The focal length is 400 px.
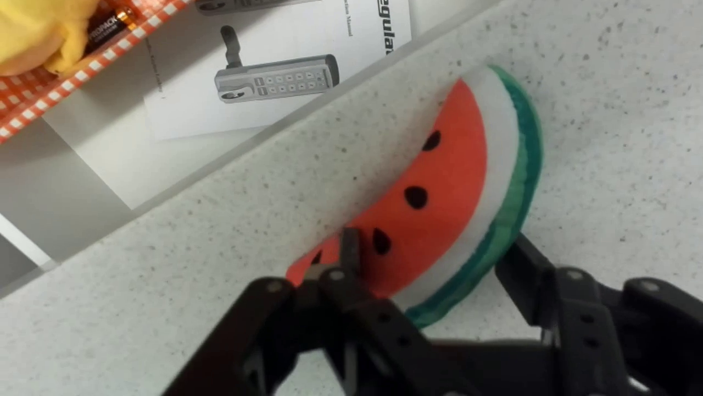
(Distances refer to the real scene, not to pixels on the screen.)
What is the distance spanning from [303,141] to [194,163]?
20.8cm

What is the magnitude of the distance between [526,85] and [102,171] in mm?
349

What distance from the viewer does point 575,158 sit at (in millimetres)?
170

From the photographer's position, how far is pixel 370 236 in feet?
0.51

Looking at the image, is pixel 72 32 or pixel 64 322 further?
pixel 72 32

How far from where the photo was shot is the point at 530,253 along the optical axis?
140mm

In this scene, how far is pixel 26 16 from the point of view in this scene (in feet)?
0.77

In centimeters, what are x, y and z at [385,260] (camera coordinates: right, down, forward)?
(1.2, 2.3, 14.7)

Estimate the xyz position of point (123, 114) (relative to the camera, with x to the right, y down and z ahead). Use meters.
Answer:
(-0.185, -0.068, 0.326)

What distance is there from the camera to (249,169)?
0.17 meters

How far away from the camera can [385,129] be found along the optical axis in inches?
6.51

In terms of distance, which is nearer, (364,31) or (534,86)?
(534,86)

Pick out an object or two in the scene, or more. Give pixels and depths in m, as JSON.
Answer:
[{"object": "watermelon plush", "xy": [447, 197], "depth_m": 0.139}, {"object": "countertop", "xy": [219, 231], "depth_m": 0.191}]

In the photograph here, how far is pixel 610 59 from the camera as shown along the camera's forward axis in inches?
5.94

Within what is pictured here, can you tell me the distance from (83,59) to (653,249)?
0.34m

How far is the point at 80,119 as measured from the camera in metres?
0.33

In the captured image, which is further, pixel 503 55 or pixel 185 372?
pixel 503 55

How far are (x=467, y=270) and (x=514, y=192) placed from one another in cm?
3.1
